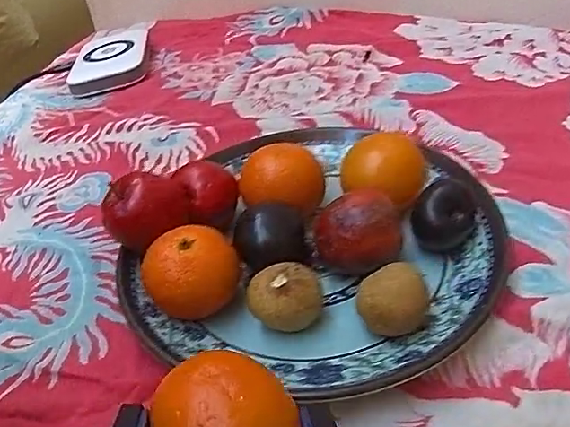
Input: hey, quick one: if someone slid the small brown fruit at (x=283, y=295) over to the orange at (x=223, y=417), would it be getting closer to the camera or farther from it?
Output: closer
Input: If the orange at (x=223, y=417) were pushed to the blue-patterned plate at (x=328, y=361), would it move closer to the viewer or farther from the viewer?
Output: farther
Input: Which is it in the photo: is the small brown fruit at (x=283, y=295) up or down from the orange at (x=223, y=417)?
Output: up
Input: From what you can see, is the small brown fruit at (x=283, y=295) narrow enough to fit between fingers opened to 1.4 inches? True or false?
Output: True
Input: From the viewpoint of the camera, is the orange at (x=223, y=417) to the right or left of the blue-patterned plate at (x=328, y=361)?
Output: left
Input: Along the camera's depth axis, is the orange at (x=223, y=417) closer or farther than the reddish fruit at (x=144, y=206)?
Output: closer
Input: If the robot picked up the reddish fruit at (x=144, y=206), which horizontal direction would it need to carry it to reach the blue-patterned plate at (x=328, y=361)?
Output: right
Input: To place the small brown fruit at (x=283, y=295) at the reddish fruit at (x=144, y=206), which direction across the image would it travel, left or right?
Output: left
